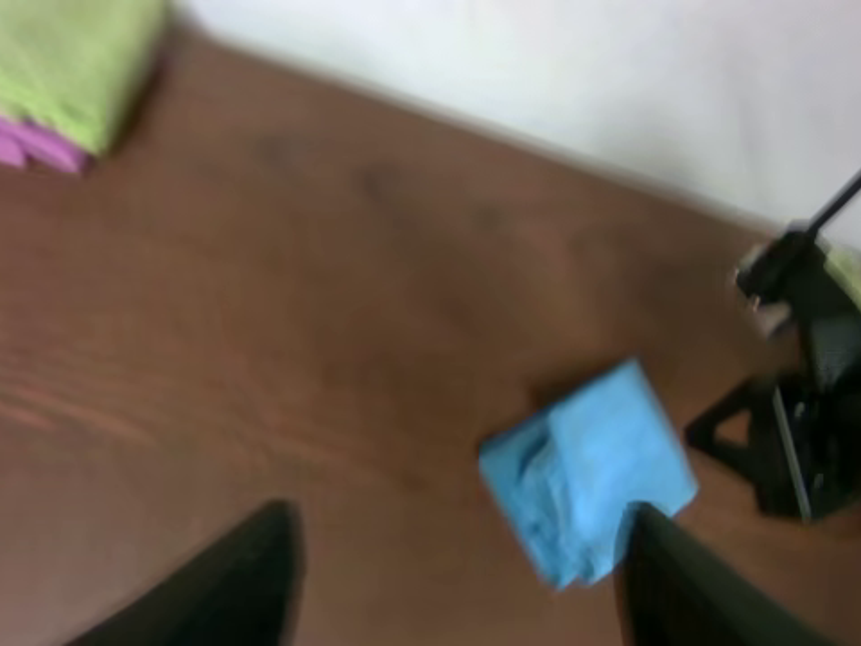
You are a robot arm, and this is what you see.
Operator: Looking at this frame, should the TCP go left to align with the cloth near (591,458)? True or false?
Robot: False
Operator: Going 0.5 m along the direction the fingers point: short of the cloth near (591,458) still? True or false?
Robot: False
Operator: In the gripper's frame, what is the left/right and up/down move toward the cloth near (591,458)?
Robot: Right: 0.099 m and down: 0.202 m
